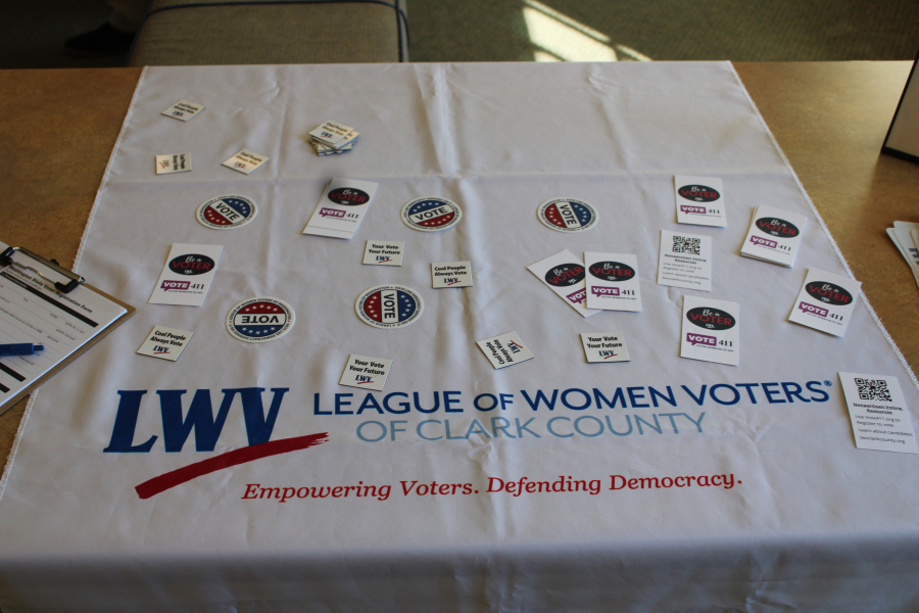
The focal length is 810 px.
(1) closest to cam between the person's shoe and the white paper stack at (341, 207)? Answer in a sentence.
Solution: The white paper stack is the nearer one.
(2) Before I do anything, I need to know how wide the white paper stack at (341, 207) is. No need to be exact. Tell me briefly.
Solution: Best guess: 50 millimeters.
(3) How wide must the gripper open to fit around the qr code card at (685, 261)? No need to be exact. Tell me briefly.
Solution: About 59 millimeters, judging by the image.
(4) In three-dimensional space, how far apart are the small white card at (825, 302) and the qr code card at (685, 261)? No need to be exact. Answer in a sentence.
Solution: That's roughly 128 millimeters.
(5) Measure how far the person's shoe at (99, 42) and the white paper stack at (341, 207) are from each other. No need to be exact. Tell me briefly.
Solution: 1209 millimeters
